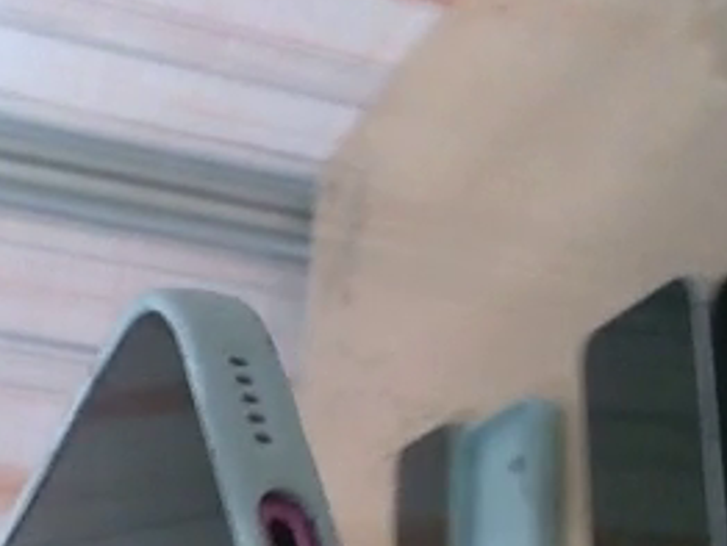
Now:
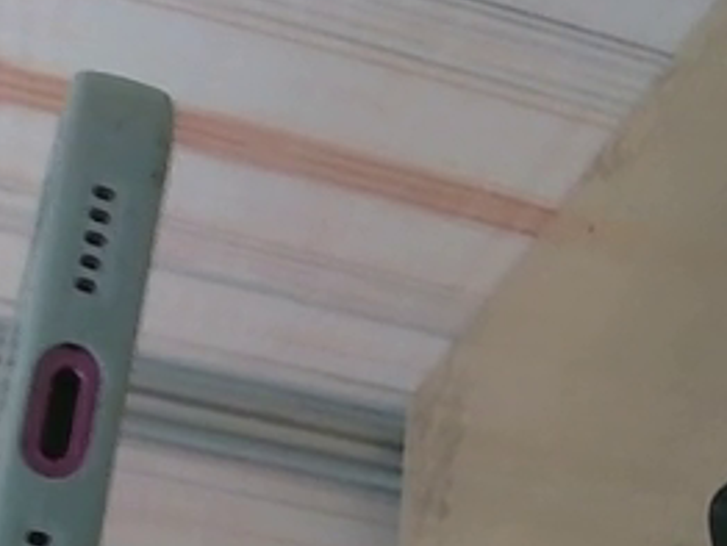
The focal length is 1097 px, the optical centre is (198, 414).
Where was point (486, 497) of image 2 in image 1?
[386, 288]
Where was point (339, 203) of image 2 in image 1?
out of view
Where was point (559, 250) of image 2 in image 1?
[469, 28]
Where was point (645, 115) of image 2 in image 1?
out of view
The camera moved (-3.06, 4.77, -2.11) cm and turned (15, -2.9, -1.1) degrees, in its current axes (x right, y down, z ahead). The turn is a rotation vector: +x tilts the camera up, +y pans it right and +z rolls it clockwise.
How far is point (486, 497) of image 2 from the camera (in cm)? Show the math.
Match in image 1: (386, 288)
Lens distortion: small
Corrected for the turn = (386, 288) rotated by (-15, 2.9, 1.1) degrees = (445, 581)
Shift in y = 581 - 497 = 84 px
Pixels from centre = 581 - 414 = 167 px
Depth = (focal length · move down - pixels from centre · move ahead) / shift = (1097 · 4.77 - 167 · (-2.11)) / 84 = (5232.69 - (-352.37)) / 84 = 5585.06 / 84 = 66.5 cm
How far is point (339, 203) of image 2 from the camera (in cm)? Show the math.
Match in image 1: out of view, so can't triangulate
Estimated depth ≈ 68.9 cm
